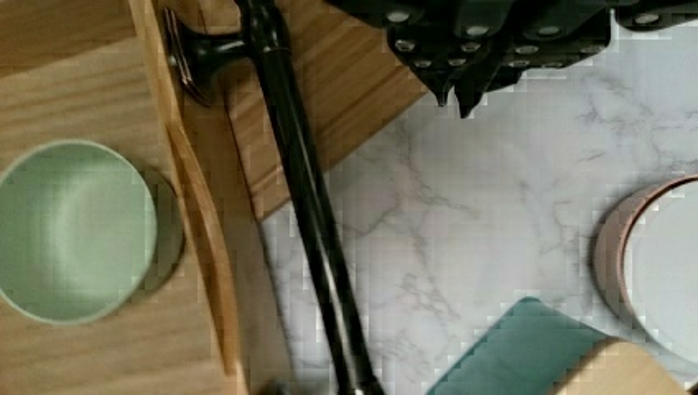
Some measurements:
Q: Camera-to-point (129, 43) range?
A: 36.0 cm
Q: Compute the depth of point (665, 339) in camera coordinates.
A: 29.6 cm
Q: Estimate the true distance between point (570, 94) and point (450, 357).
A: 21.1 cm
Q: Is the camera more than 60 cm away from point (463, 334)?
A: No
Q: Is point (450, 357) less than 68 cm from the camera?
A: Yes
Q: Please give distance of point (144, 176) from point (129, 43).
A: 11.4 cm
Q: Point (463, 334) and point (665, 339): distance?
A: 12.6 cm
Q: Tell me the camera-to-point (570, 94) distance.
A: 37.3 cm
